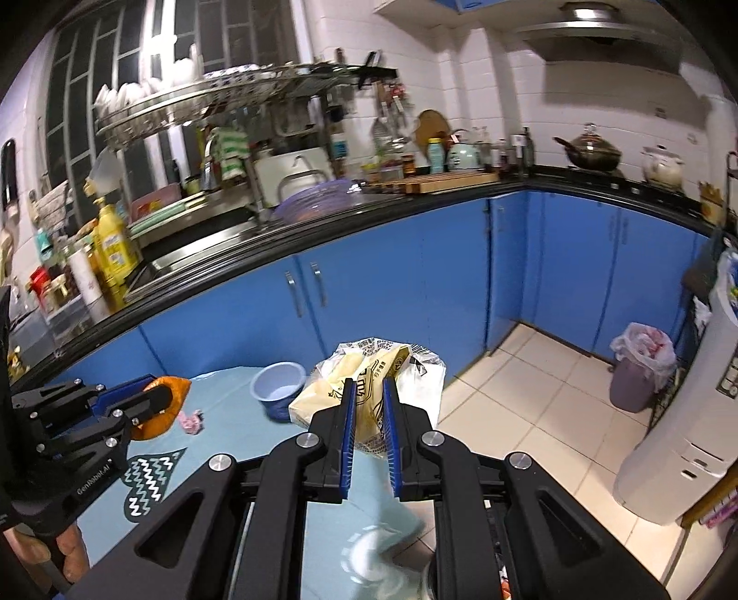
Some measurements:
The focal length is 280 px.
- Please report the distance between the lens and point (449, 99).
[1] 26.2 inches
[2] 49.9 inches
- [2] 49.9 inches
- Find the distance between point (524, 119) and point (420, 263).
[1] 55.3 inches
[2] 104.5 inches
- [1] 55.3 inches
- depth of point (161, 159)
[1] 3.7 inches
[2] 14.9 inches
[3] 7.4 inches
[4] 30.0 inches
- [4] 30.0 inches
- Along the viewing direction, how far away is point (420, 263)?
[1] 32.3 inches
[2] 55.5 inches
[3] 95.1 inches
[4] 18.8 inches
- [1] 32.3 inches
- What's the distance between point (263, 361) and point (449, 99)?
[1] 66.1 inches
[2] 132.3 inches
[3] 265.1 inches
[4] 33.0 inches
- [1] 66.1 inches
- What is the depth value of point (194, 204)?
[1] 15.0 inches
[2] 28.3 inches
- [2] 28.3 inches
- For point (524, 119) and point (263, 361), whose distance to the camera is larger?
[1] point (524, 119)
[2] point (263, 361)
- [1] point (524, 119)
